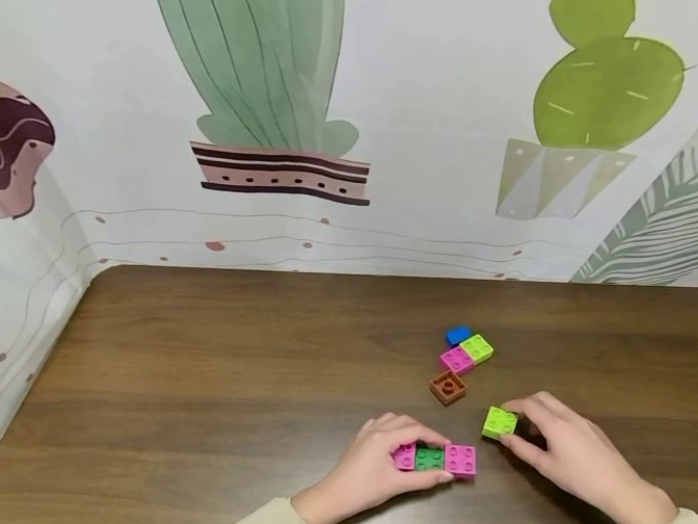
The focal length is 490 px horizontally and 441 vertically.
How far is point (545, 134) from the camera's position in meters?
0.46

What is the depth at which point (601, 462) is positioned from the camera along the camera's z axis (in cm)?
41.4

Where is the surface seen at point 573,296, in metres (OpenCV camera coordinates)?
(0.323, 0.055, 0.675)

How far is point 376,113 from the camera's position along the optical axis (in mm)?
476

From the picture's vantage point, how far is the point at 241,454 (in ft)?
1.78

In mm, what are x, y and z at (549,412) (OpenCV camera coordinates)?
(202, 168, 464)

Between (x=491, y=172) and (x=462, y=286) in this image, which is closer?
(x=491, y=172)

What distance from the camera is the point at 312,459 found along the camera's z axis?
1.727 feet

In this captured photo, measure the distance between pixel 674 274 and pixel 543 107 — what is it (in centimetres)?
38.0

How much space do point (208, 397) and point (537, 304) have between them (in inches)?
18.09

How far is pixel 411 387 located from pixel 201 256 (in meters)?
0.36

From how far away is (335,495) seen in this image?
44.2 centimetres

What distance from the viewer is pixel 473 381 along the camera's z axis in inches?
23.10

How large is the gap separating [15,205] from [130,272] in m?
0.21

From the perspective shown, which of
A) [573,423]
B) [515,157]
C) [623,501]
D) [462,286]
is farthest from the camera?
[462,286]

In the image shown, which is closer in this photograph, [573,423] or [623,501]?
[623,501]

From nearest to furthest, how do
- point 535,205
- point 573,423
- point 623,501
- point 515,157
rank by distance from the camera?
point 623,501, point 573,423, point 515,157, point 535,205

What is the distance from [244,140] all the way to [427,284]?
33.5 cm

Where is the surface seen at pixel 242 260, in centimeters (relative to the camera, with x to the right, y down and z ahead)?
(-15.3, 0.0, 72.8)

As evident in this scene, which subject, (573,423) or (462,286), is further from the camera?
(462,286)

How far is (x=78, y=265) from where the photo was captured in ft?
2.29

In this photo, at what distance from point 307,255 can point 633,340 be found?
0.46 meters

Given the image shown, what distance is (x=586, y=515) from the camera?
1.495 feet
